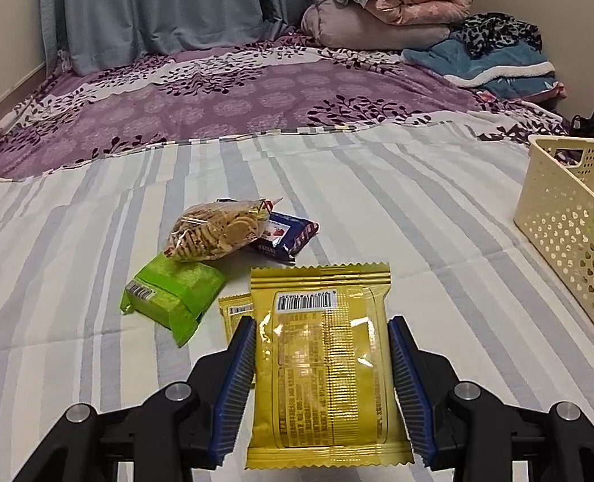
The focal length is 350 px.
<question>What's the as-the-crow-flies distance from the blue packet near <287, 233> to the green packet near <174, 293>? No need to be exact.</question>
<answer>roughly 12cm</answer>
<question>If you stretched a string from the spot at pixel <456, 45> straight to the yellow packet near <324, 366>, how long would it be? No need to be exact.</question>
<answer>roughly 141cm</answer>
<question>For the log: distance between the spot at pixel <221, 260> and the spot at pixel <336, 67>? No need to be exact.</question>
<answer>roughly 97cm</answer>
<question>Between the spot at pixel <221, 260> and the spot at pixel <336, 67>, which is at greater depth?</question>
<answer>the spot at pixel <336, 67></answer>
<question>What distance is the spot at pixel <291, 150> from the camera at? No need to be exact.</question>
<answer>roughly 64cm</answer>
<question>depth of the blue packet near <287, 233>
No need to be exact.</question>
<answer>roughly 32cm</answer>
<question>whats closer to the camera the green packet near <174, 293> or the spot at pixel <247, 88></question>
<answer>the green packet near <174, 293></answer>
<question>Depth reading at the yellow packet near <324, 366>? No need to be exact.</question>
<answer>roughly 11cm</answer>
